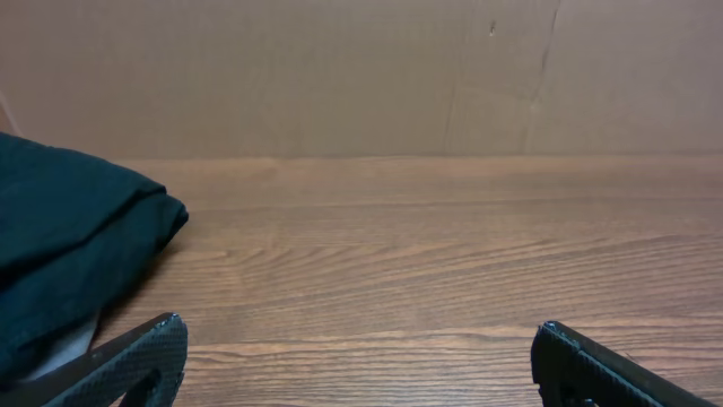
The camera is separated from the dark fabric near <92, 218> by 29.1 cm.
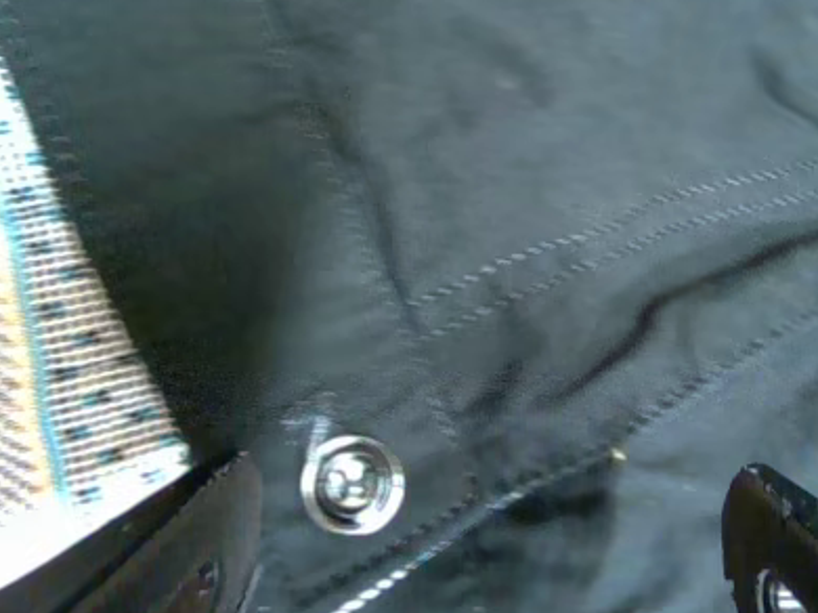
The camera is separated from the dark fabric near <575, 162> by 14.1 cm.
